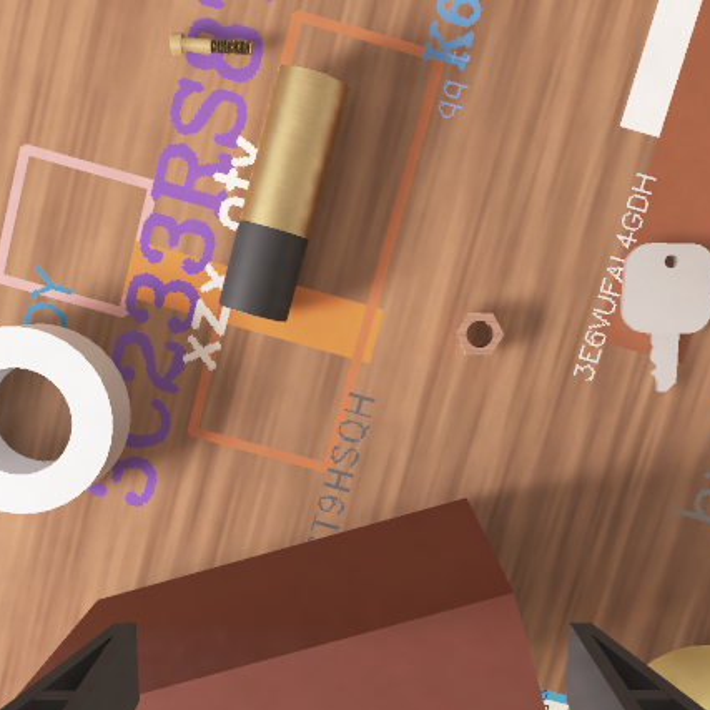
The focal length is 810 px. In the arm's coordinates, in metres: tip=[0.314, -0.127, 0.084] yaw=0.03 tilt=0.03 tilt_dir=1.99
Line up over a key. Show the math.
Key: pixel (667, 300)
Going straight down, the gripper lands at: (356, 522)
Gap right in the picture ≈ 0.095 m
Gap up in the picture ≈ 0.072 m
Picture right, in the arm's axes = (cos(yaw), sin(yaw)) = (cos(0.03), sin(0.03)) = (1.000, 0.030)
Picture up, in the arm's axes = (-sin(yaw), cos(yaw)) = (-0.030, 1.000)
Move = gap right × picture right + gap up × picture up = 0.095 × (1.000, 0.030) + 0.072 × (-0.030, 1.000) = (0.093, 0.075) m
Target = tip + move = (0.314, -0.127) + (0.093, 0.075) = (0.407, -0.052) m
Length of the move = √(0.093² + 0.075²) = 0.119 m
Lined up before the move (within 0.02 m)? 0.119 ≥ 0.02, so no
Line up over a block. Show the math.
Block: pixel (335, 674)
Going straight down, the gripper lands at: (356, 522)
Gap right in the picture ≈ -0.004 m
Gap up in the picture ≈ -0.011 m
Picture right, in the arm's axes = (cos(yaw), sin(yaw)) = (cos(0.03), sin(0.03)) = (1.000, 0.030)
Picture up, in the arm's axes = (-sin(yaw), cos(yaw)) = (-0.030, 1.000)
Move = gap right × picture right + gap up × picture up = -0.004 × (1.000, 0.030) + (-0.011) × (-0.030, 1.000) = (-0.004, -0.011) m
Target = tip + move = (0.314, -0.127) + (-0.004, -0.011) = (0.310, -0.138) m
Length of the move = √((-0.004)² + (-0.011)²) = 0.012 m
Lined up before the move (within 0.02 m)? 0.012 < 0.02, so yes
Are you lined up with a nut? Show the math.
Nut: pixel (489, 343)
Going straight down, the gripper lands at: (356, 522)
Gap right in the picture ≈ 0.041 m
Gap up in the picture ≈ 0.059 m
Picture right, in the arm's axes = (cos(yaw), sin(yaw)) = (cos(0.03), sin(0.03)) = (1.000, 0.030)
Picture up, in the arm's axes = (-sin(yaw), cos(yaw)) = (-0.030, 1.000)
Move = gap right × picture right + gap up × picture up = 0.041 × (1.000, 0.030) + 0.059 × (-0.030, 1.000) = (0.039, 0.060) m
Target = tip + move = (0.314, -0.127) + (0.039, 0.060) = (0.353, -0.067) m
Length of the move = √(0.039² + 0.060²) = 0.072 m
Lined up (within 0.02 m)? 0.072 ≥ 0.02, so no
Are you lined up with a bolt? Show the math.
Bolt: pixel (208, 45)
Going straight down, the gripper lands at: (356, 522)
Gap right in the picture ≈ -0.044 m
Gap up in the picture ≈ 0.145 m
Picture right, in the arm's axes = (cos(yaw), sin(yaw)) = (cos(0.03), sin(0.03)) = (1.000, 0.030)
Picture up, in the arm's axes = (-sin(yaw), cos(yaw)) = (-0.030, 1.000)
Move = gap right × picture right + gap up × picture up = -0.044 × (1.000, 0.030) + 0.145 × (-0.030, 1.000) = (-0.048, 0.144) m
Target = tip + move = (0.314, -0.127) + (-0.048, 0.144) = (0.266, 0.017) m
Length of the move = √((-0.048)² + 0.144²) = 0.152 m
Lined up (within 0.02 m)? 0.152 ≥ 0.02, so no
